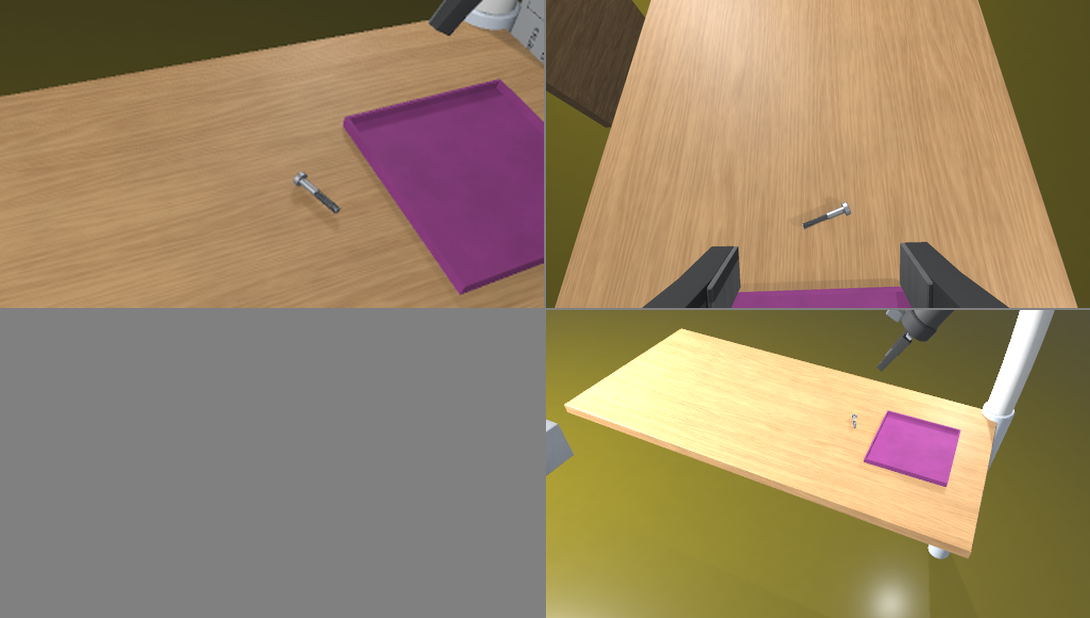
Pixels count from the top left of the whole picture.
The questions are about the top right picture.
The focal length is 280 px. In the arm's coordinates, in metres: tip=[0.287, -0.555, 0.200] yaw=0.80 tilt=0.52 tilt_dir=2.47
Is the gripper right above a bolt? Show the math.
Bolt: pixel (829, 215)
Spot straight below the gripper: (831, 269)
Error right in the picture ≈ 0.000 m
Error up in the picture ≈ 0.054 m
Picture right, in the arm's axes = (cos(yaw), sin(yaw)) = (cos(0.80), sin(0.80)) = (0.697, 0.717)
Picture up, in the arm's axes = (-sin(yaw), cos(yaw)) = (-0.717, 0.697)
Move = error right · picture right + error up · picture up = 0.000 · (0.697, 0.717) + 0.054 · (-0.717, 0.697) = (-0.039, 0.038) m
New position = tip + move = (0.287, -0.555) + (-0.039, 0.038) = (0.248, -0.517) m
Length of the move = √((-0.039)² + 0.038²) = 0.054 m
Lined up (within 0.02 m)? 0.054 ≥ 0.02, so no
